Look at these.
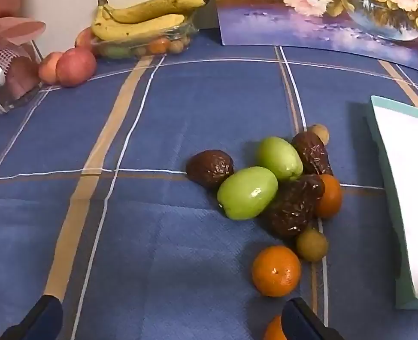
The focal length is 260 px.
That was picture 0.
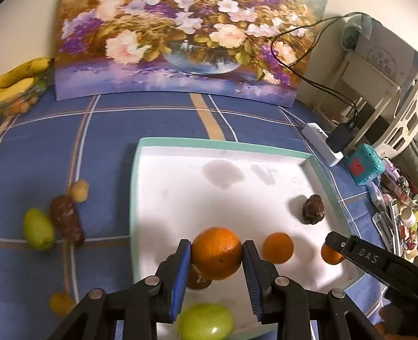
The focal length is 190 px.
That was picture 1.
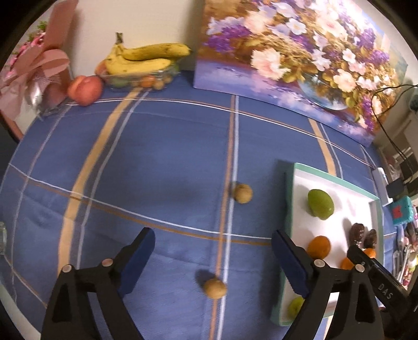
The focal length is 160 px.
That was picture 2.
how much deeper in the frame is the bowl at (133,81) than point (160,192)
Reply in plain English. The bowl at (133,81) is farther by 7.9 centimetres.
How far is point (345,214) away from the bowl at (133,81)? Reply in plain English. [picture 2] Around 52.5 centimetres, point to point.
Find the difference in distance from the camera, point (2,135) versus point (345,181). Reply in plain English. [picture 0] Point (2,135) is farther by 14.1 centimetres.
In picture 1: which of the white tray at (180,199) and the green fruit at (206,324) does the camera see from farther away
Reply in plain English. It would be the white tray.
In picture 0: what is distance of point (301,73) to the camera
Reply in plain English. About 34.8 centimetres from the camera.
